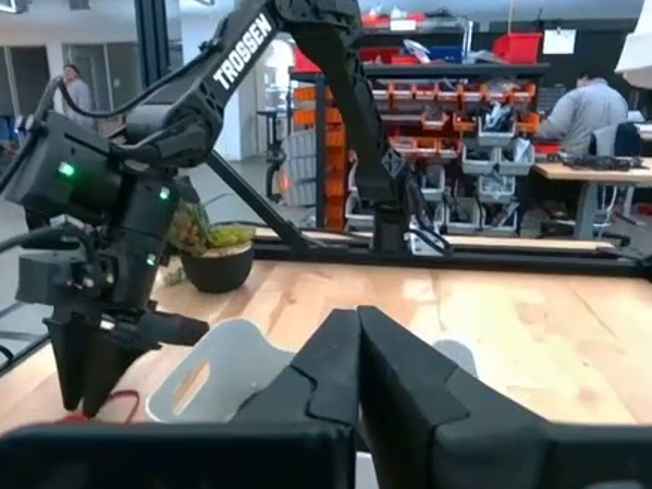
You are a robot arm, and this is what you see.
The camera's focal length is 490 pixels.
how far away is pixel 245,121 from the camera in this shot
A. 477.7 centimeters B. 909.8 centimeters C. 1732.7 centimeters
A. 477.7 centimeters
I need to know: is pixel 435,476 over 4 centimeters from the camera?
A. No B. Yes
B. Yes
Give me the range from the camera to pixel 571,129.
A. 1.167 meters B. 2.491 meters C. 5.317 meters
B. 2.491 meters
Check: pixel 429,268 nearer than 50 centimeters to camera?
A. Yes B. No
B. No
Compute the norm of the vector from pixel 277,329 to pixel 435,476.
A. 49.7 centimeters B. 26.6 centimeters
A. 49.7 centimeters
